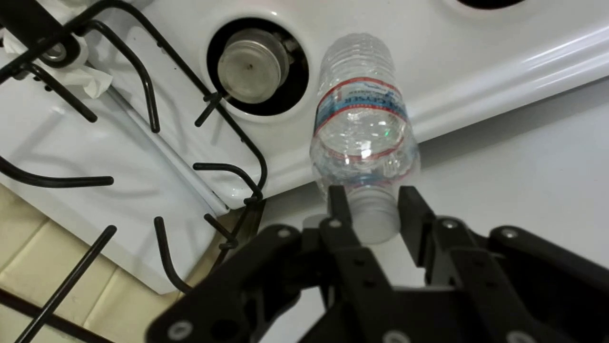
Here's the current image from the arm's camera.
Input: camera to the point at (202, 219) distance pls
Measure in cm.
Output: 42.0 cm.
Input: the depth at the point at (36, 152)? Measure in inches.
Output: 11.6 in.
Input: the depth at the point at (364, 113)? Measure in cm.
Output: 19.6 cm.
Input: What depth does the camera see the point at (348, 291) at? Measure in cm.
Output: 8.5 cm.
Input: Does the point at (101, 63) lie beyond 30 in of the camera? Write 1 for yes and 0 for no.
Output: 0
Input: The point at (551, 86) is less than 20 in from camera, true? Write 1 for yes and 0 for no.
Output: 1
